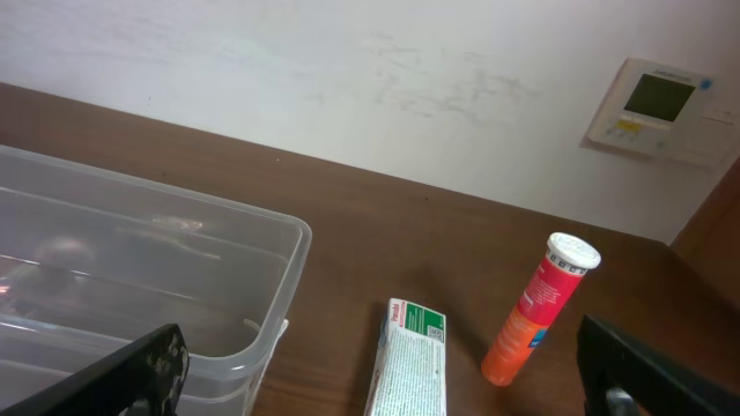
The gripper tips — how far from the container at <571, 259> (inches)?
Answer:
Measured at the fingertips, my distance to the container at <571, 259> is 7.8 in.
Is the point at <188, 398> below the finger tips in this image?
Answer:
Yes.
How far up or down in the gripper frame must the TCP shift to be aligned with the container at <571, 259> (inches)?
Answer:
The up/down move of the end effector in its own frame that lines it up with the container at <571, 259> is 2.4 in down.
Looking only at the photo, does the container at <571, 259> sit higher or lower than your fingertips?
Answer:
The container at <571, 259> is higher in the photo.
